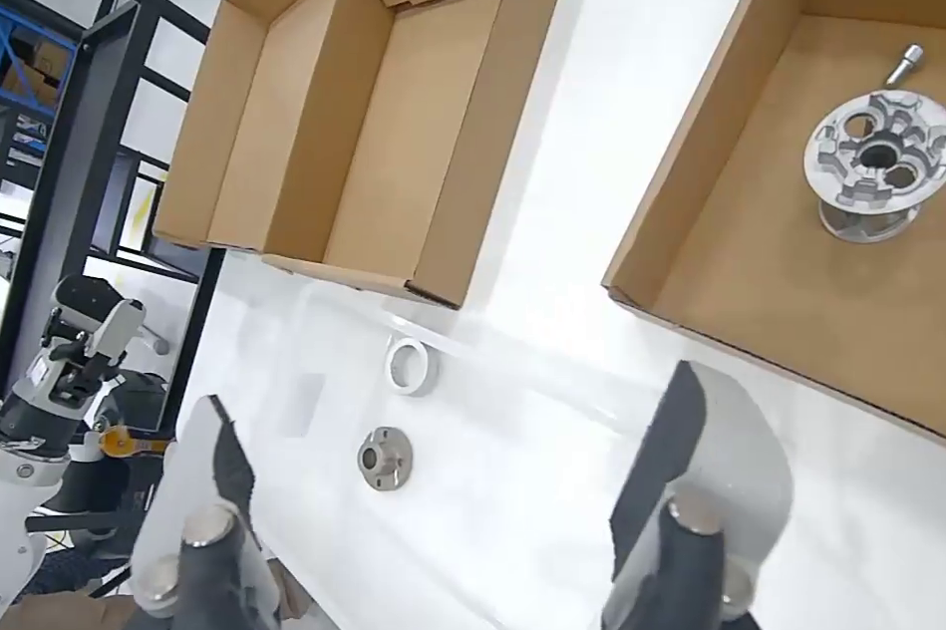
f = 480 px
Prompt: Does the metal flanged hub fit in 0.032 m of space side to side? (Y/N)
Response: N

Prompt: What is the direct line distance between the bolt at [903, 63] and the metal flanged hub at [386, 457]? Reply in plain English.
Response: The bolt and the metal flanged hub sit about 0.419 m from each other.

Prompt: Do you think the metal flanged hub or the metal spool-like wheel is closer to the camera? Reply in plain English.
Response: When the metal flanged hub and the metal spool-like wheel are compared by distance to the camera, the closer is the metal spool-like wheel.

